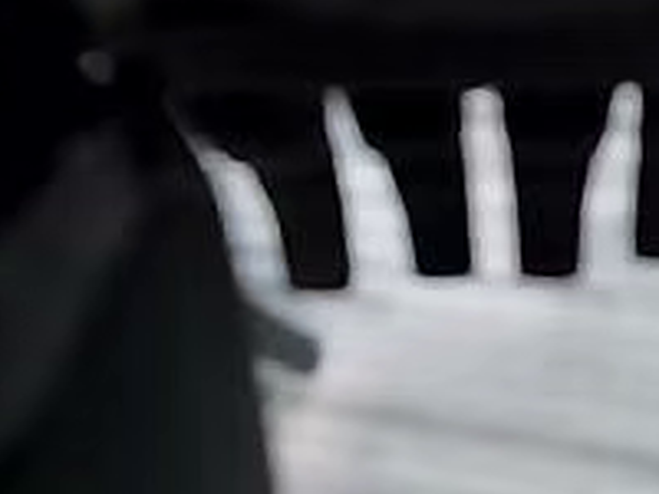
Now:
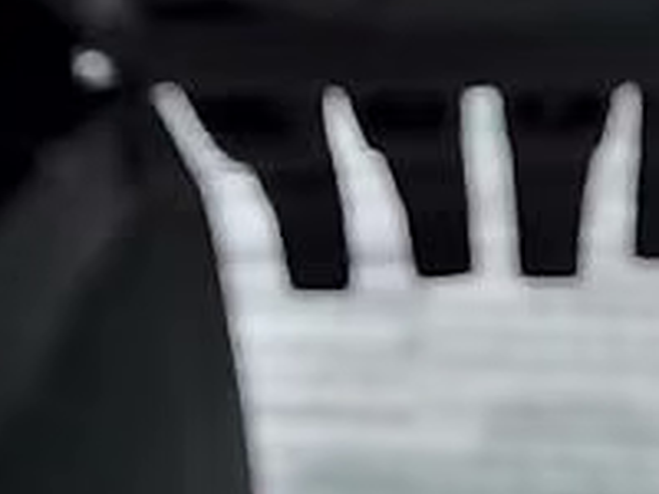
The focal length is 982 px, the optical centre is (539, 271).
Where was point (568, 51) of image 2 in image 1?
on the gripper
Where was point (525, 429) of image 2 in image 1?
out of view
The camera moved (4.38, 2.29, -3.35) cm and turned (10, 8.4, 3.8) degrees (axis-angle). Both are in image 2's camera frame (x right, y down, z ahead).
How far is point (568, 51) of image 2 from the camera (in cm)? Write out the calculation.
Match in image 1: it moves with the camera, so can't triangulate
Depth by eye ≈ 7.0 cm
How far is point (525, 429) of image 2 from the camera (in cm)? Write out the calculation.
Match in image 1: out of view, so can't triangulate
Depth by eye ≈ 60.7 cm
